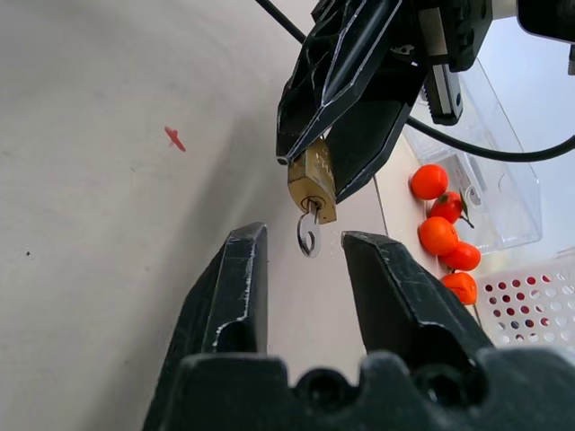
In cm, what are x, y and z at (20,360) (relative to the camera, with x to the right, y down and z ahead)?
(-8.8, 4.9, 11.7)

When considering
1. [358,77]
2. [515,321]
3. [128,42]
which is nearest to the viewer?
[358,77]

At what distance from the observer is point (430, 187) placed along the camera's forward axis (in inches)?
15.88

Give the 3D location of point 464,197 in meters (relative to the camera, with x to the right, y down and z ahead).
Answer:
(0.234, -0.022, 0.460)

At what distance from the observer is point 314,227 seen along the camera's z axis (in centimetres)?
11.5

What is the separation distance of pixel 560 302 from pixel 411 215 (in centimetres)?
17.9

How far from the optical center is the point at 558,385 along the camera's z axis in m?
0.052

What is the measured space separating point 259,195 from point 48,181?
0.118 m

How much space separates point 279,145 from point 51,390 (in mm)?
114

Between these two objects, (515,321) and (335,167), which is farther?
(515,321)

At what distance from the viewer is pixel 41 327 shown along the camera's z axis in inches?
4.87

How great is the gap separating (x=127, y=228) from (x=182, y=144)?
6.3 centimetres

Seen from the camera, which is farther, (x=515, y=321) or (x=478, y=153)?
(x=515, y=321)

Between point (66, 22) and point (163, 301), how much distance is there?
0.475 feet

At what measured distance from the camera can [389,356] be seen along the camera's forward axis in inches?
2.37

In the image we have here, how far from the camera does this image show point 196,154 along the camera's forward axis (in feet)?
0.669

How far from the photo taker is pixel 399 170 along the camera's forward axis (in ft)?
1.388

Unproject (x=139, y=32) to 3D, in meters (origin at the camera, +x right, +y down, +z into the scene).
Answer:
(-0.085, -0.107, 0.205)

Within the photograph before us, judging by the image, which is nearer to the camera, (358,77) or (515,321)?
(358,77)

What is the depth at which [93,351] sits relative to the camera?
133 millimetres

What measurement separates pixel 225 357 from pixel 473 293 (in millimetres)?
378

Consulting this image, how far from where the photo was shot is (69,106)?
0.522 ft

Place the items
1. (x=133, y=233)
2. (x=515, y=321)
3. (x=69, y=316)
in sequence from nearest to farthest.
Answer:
(x=69, y=316)
(x=133, y=233)
(x=515, y=321)
